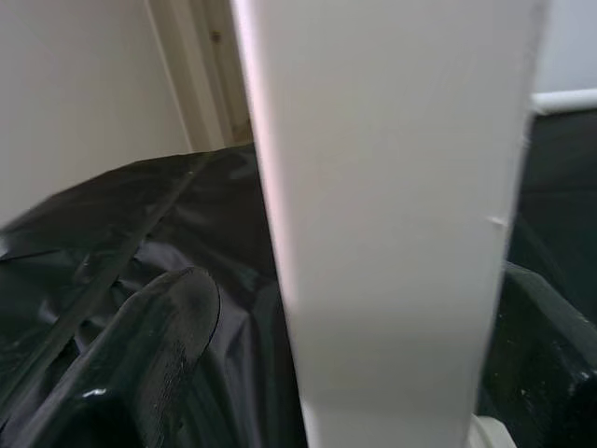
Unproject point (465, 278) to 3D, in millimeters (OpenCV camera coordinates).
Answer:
(27, 8, 62)

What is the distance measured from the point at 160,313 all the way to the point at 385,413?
5.0 centimetres

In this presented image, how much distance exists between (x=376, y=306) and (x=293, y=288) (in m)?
0.015

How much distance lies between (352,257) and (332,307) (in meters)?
0.011

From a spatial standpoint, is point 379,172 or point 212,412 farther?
point 212,412

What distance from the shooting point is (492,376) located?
7.5cm

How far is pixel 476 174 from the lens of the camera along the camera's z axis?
0.056 m

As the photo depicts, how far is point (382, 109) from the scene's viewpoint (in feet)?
0.186

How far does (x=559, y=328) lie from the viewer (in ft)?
0.204

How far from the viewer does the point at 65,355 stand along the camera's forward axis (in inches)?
7.78

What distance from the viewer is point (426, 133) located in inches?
2.25

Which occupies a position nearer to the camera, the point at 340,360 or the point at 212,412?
the point at 340,360

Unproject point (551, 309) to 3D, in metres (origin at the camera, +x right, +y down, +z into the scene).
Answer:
(0.044, 0.014, 0.065)

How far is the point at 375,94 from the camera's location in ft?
0.183

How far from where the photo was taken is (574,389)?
0.191 ft

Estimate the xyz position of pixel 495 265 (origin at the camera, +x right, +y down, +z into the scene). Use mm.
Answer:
(32, 6, 61)

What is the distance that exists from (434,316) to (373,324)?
0.011 metres

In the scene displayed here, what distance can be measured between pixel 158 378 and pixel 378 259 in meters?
0.043

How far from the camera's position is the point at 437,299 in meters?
0.065

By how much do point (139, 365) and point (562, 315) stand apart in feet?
0.235
